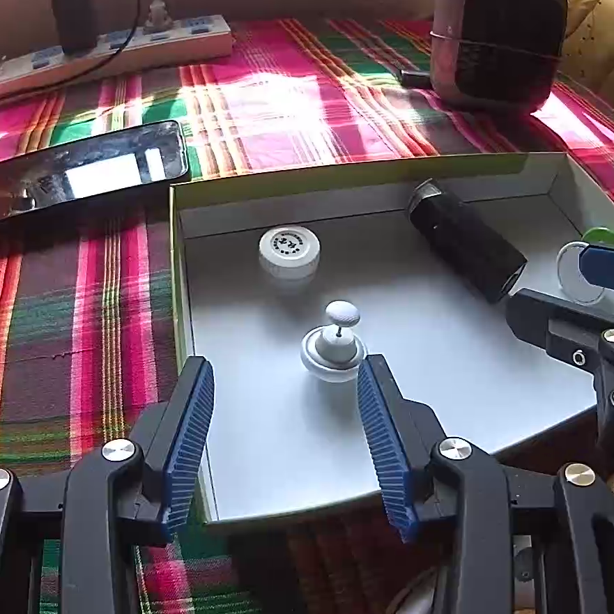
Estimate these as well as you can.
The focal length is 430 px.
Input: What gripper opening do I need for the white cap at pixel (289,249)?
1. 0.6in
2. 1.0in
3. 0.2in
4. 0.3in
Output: 2. 1.0in
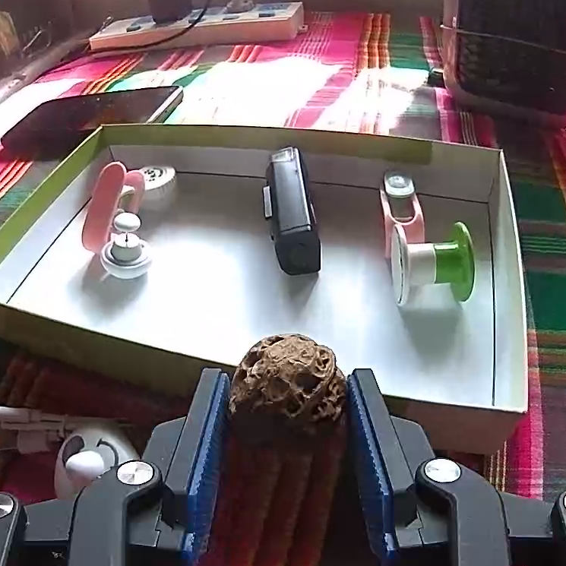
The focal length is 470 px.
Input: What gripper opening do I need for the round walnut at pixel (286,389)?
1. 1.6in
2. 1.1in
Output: 2. 1.1in
